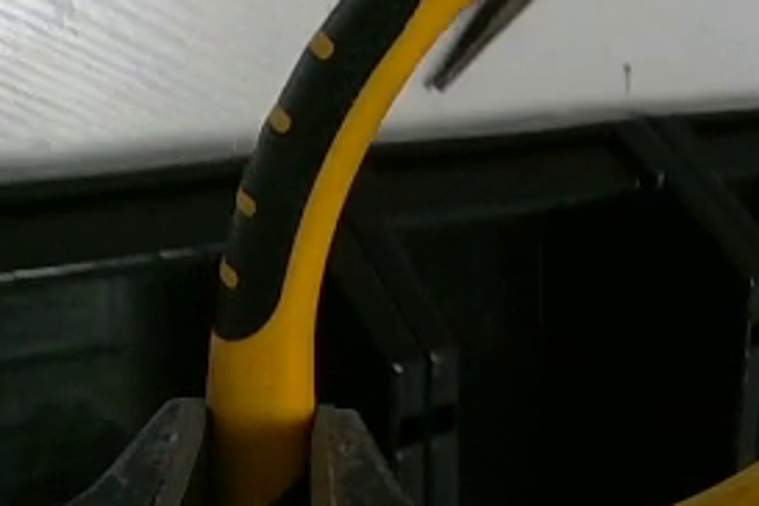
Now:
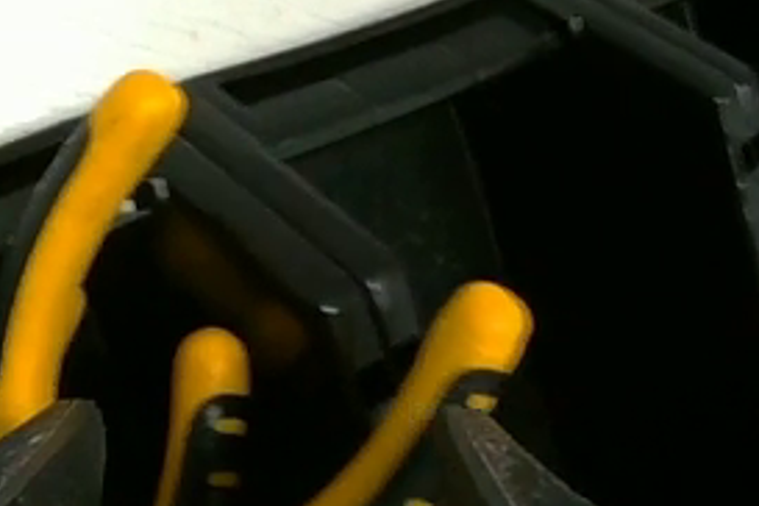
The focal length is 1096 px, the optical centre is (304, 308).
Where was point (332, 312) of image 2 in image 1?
[399, 370]
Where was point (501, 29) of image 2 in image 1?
[601, 164]
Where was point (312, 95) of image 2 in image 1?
[436, 183]
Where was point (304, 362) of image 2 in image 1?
[366, 395]
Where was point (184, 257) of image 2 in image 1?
hidden
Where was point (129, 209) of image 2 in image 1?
hidden
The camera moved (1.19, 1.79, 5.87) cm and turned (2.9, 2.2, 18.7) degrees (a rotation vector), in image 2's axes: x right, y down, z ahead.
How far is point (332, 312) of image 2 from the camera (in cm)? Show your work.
In image 1: (399, 370)
Lens distortion: small
Corrected for the turn = (399, 370) rotated by (-2.9, -2.2, -18.7) degrees = (382, 398)
Parallax in y = 398 - 312 = 86 px
Pixels from centre = 398 - 308 = 90 px
Depth = (focal length * move down - pixels from centre * move ahead) / parallax = (1096 * 1.79 - 90 * 5.87) / 86 = (1961.84 - 528.3) / 86 = 1433.54 / 86 = 16.7 cm
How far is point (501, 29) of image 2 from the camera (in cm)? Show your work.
In image 1: (601, 164)
Lens distortion: small
Corrected for the turn = (601, 164) rotated by (-2.9, -2.2, -18.7) degrees = (503, 141)
Parallax in y = 141 - 29 = 112 px
Pixels from centre = 141 - 308 = -167 px
Depth = (focal length * move down - pixels from centre * move ahead) / parallax = (1096 * 1.79 - (-167) * 5.87) / 112 = (1961.84 - (-980.29)) / 112 = 2942.13 / 112 = 26.3 cm
